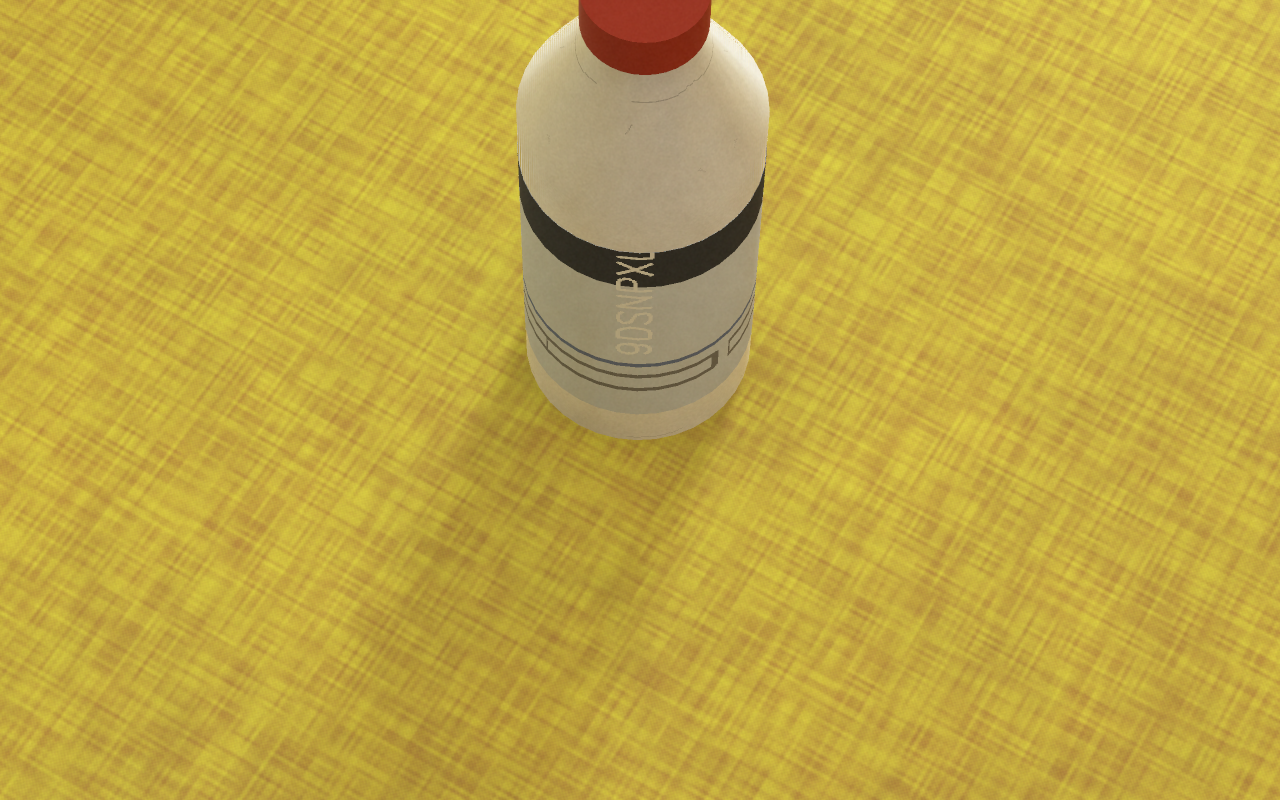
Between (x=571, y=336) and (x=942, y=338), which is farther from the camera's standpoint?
(x=942, y=338)

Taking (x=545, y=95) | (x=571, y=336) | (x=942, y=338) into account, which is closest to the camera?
(x=545, y=95)

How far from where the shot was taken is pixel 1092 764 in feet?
2.71

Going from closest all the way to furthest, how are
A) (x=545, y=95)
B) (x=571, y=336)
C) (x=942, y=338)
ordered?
(x=545, y=95) → (x=571, y=336) → (x=942, y=338)

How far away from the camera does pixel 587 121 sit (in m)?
0.75

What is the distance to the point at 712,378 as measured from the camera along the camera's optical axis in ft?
2.79

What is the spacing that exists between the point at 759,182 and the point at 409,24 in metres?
0.18

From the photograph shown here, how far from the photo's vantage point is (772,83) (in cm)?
91.8

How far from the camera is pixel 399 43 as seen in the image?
92.3cm

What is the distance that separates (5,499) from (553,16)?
20.8cm

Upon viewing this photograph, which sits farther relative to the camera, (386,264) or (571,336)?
(386,264)

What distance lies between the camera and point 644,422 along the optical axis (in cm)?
85.7

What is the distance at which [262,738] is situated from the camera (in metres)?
0.83

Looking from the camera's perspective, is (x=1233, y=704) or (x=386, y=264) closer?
(x=1233, y=704)

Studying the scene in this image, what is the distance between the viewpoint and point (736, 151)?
766 mm

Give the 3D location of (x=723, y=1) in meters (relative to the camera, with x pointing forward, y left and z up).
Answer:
(0.931, -0.024, 0.113)

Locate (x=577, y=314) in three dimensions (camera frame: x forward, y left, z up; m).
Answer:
(0.814, 0.016, 0.021)

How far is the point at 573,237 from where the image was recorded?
782 millimetres

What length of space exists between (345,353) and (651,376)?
9.3 cm

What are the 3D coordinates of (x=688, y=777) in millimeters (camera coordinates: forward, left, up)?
(822, -12, -95)

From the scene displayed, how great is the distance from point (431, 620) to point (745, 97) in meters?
0.17

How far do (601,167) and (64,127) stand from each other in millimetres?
214

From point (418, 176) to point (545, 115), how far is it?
0.473ft
